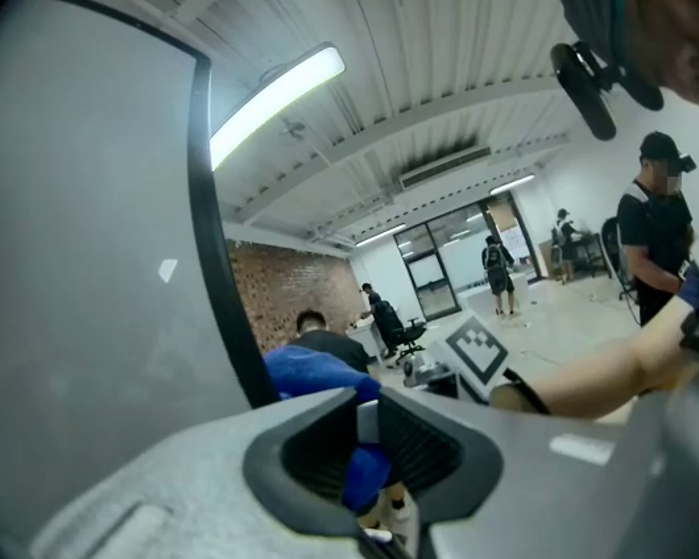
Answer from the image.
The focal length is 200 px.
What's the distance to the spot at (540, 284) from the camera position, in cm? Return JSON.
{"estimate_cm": 320}
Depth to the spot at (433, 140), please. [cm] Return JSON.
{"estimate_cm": 200}
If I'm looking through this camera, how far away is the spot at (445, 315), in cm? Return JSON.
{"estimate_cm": 412}
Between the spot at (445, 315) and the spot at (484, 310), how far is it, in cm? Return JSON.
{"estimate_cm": 110}
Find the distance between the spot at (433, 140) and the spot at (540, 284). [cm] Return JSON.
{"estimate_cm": 367}
